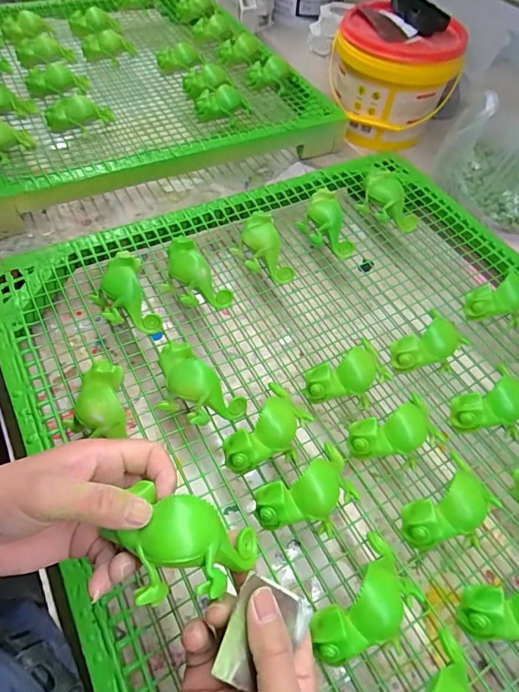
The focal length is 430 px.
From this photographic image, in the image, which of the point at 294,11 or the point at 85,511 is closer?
the point at 85,511

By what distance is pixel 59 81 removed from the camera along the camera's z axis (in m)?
0.67

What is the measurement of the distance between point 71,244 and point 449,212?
50.2cm

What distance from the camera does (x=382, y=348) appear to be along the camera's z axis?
0.48 metres

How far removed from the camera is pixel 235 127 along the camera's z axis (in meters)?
0.67

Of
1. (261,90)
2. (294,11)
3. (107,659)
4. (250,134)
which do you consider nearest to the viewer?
(107,659)

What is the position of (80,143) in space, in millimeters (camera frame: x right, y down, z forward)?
(-267, -303, 645)

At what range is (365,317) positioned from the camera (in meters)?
0.51

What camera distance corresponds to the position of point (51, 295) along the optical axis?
18.84 inches

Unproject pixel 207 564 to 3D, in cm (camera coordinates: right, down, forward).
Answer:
(-2.9, 12.2, 24.3)

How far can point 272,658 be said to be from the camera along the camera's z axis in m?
0.22

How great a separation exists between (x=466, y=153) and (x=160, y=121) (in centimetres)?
48.3

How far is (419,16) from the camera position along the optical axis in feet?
2.26

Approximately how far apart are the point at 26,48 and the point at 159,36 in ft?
1.37

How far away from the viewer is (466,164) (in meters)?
0.66

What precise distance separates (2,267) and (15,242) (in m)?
0.12

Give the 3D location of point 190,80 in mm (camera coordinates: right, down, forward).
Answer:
(-114, -439, 711)

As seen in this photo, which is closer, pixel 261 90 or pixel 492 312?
pixel 492 312

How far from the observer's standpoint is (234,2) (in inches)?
38.66

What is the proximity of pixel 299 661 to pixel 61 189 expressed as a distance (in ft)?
1.89

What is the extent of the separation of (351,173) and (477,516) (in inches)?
19.41

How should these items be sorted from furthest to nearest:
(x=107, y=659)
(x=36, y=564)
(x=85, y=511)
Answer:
(x=107, y=659)
(x=36, y=564)
(x=85, y=511)
